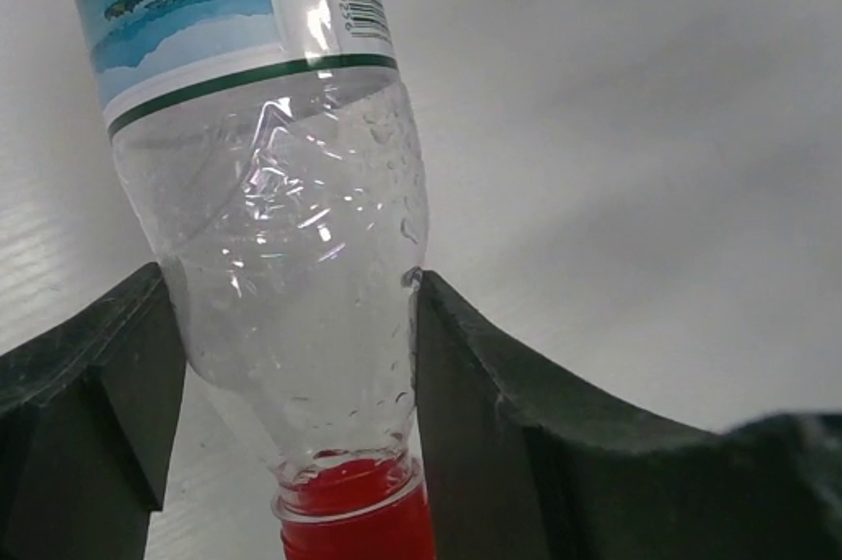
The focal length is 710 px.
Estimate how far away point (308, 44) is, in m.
0.12
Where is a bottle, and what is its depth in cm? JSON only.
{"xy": [261, 124], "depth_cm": 11.9}
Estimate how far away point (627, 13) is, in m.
0.40
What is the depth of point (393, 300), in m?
0.13
